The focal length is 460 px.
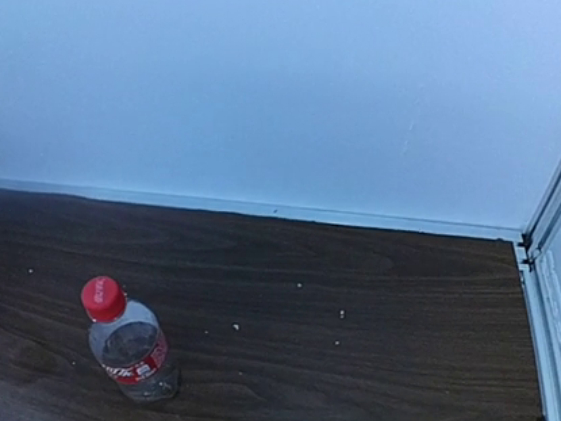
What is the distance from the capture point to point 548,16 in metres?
0.372

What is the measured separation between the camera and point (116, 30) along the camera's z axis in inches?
18.24

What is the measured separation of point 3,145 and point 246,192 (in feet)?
1.266

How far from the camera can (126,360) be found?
340 millimetres

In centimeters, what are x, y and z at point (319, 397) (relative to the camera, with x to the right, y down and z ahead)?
(3.6, 17.9, 41.4)

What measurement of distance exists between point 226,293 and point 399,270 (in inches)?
7.89

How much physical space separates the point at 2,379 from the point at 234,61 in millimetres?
431

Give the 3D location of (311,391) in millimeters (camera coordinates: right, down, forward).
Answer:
(28, 174, 418)

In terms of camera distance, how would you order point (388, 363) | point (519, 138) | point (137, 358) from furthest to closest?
point (519, 138)
point (388, 363)
point (137, 358)

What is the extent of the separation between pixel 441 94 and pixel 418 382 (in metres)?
0.300

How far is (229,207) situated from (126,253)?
0.145 m

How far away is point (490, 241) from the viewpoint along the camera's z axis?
548 millimetres

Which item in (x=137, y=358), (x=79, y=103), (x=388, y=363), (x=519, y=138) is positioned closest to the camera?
(x=137, y=358)

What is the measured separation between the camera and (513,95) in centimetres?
44.0

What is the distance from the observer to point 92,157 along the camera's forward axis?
23.56 inches

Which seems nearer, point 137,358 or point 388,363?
point 137,358

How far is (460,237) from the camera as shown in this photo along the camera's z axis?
55.4cm

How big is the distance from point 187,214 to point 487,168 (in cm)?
38.1

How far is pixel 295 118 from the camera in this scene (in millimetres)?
511

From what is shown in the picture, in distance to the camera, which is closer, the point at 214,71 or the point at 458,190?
the point at 214,71

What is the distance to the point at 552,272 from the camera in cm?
51.3

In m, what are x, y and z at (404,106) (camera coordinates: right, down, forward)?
(0.134, -0.114, 0.477)
